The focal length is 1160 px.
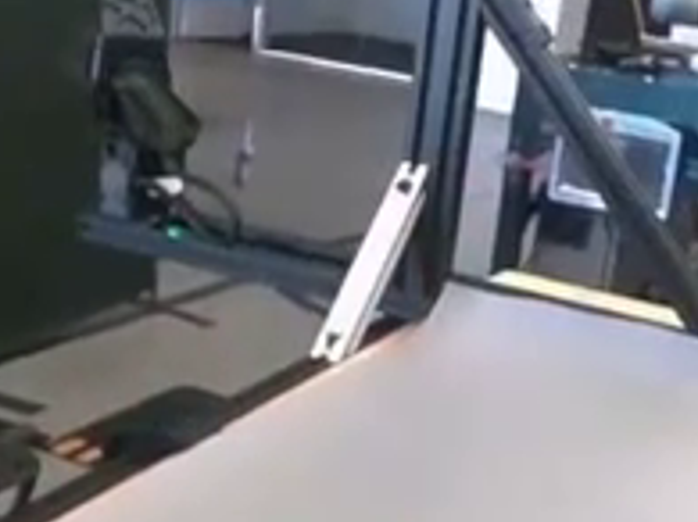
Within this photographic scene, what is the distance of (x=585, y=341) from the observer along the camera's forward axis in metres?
0.760

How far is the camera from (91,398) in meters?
2.678

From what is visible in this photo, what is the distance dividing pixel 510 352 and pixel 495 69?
182mm

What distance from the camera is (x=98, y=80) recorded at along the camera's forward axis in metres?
0.871

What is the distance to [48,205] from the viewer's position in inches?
113.95

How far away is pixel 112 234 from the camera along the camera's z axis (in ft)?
2.972

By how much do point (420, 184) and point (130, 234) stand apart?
0.248 meters

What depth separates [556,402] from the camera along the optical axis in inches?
25.76

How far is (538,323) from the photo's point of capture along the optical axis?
787 millimetres

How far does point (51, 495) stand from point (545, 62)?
40.6 centimetres

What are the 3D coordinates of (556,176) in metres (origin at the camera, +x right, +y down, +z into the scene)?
(0.508, -0.200, 2.809)

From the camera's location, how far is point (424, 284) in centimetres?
78.8

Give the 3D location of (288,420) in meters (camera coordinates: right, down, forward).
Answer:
(-0.030, 0.083, 0.602)

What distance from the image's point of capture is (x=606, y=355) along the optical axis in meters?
0.739

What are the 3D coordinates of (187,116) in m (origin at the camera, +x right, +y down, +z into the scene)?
(-0.115, -0.104, 0.897)
